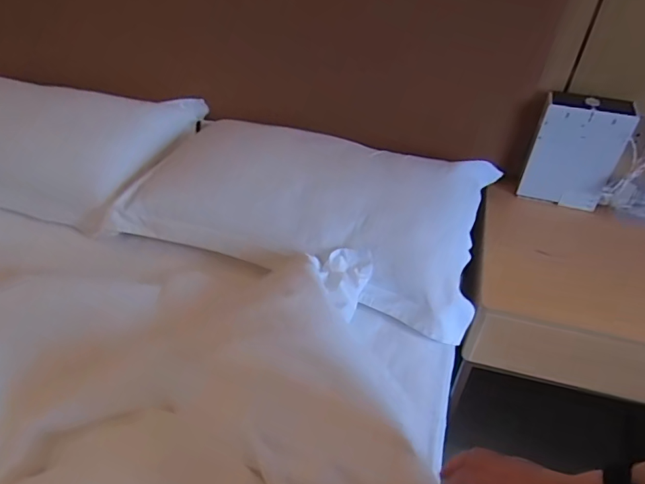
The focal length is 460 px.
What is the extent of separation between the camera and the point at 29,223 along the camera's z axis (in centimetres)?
102.9

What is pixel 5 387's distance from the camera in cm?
59.4

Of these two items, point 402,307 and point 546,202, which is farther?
point 546,202

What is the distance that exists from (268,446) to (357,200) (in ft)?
1.60

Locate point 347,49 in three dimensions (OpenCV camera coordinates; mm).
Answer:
(59, -463, 1123)

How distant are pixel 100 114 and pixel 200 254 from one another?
583 mm

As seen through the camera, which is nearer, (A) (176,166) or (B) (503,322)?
(B) (503,322)

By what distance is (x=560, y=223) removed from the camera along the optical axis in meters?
1.05

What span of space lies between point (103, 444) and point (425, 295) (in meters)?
0.56

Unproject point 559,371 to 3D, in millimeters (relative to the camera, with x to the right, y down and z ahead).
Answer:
(466, 256, 899)

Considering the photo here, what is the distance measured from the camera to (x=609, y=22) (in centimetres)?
104.5

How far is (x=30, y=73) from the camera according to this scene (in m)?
1.64

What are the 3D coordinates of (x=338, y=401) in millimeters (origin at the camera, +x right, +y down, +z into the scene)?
(21, 206, 581)

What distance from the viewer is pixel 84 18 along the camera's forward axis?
1470 millimetres

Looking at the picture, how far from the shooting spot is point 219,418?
53.9cm

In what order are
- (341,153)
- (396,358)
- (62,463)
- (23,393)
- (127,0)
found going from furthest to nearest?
1. (127,0)
2. (341,153)
3. (396,358)
4. (23,393)
5. (62,463)

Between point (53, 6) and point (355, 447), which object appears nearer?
point (355, 447)

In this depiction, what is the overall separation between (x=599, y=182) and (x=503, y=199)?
0.665 ft

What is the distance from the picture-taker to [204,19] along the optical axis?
4.346 feet

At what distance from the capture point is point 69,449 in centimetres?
50.2

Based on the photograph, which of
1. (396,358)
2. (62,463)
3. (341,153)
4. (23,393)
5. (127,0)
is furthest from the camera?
(127,0)

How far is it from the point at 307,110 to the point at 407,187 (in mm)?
623

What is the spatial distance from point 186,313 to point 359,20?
2.310 ft
